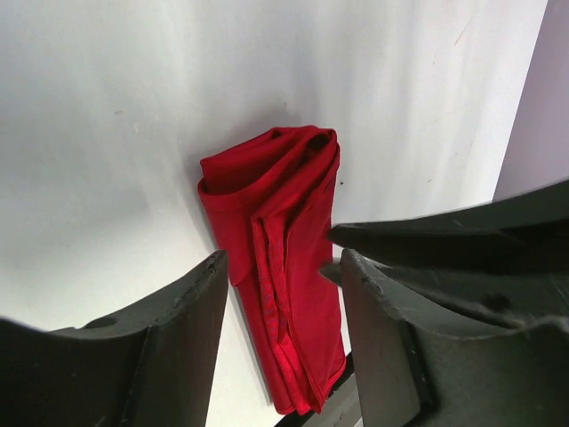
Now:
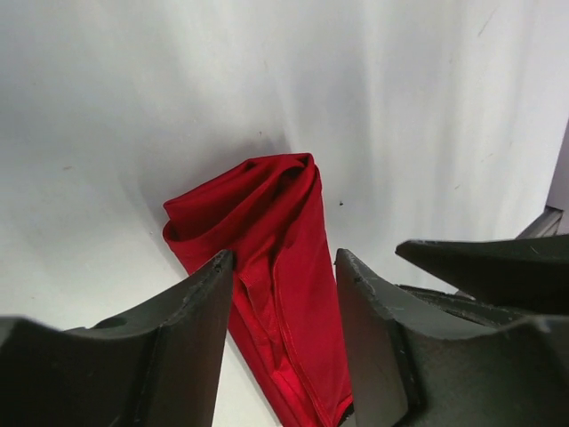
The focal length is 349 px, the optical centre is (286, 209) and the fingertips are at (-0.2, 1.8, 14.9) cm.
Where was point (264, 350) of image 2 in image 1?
[271, 321]
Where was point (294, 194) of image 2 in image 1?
[315, 168]
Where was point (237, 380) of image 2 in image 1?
[239, 352]
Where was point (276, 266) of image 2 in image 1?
[289, 235]
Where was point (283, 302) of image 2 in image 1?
[289, 274]
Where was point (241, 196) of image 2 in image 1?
[268, 162]
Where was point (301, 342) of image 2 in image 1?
[303, 315]
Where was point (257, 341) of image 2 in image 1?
[266, 311]
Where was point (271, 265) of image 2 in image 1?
[286, 233]
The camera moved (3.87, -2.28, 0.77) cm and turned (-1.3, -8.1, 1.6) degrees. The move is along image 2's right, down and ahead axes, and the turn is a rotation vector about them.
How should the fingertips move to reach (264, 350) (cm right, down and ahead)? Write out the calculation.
In image 1: (271, 321)
Lens distortion: small
With the camera's turn undone = (271, 321) rotated by (1.3, 8.1, -1.6) degrees = (323, 312)
Parallax in x = 323 - 264 = 59 px
Pixels from centre = 323 - 286 = 37 px
Depth = (focal length * move right - pixels from centre * move ahead) / parallax = (349 * 3.87 - 37 * 0.77) / 59 = (1350.63 - 28.49) / 59 = 1322.14 / 59 = 22.4 cm
Right of the camera = (x - centre x) * depth / focal length = (264 - 286) * 22.4 / 349 = -1.4 cm
Down from the camera = (y - centre y) * depth / focal length = (350 - 209) * 22.4 / 349 = 9.0 cm
Offset = (right, down, depth) - fingertips = (-1.4, 9.0, 22.4) - (-0.2, 1.8, 14.9) = (-1.2, 7.2, 7.5) cm
Would closing now pinch that exact spot? no
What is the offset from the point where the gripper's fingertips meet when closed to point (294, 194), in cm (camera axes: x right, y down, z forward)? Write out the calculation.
In image 1: (315, 168)
Lens distortion: small
With the camera's turn undone = (315, 168) rotated by (1.3, 8.1, -1.6) degrees = (364, 157)
Parallax in x = 364 - 294 = 70 px
Pixels from centre = 364 - 286 = 78 px
Depth = (focal length * move right - pixels from centre * move ahead) / parallax = (349 * 3.87 - 78 * 0.77) / 70 = (1350.63 - 60.06) / 70 = 1290.57 / 70 = 18.4 cm
Right of the camera = (x - centre x) * depth / focal length = (294 - 286) * 18.4 / 349 = 0.4 cm
Down from the camera = (y - centre y) * depth / focal length = (194 - 209) * 18.4 / 349 = -0.8 cm
Offset = (right, down, depth) - fingertips = (0.4, -0.8, 18.4) - (-0.2, 1.8, 14.9) = (0.6, -2.6, 3.5) cm
Would closing now pinch that exact spot? no
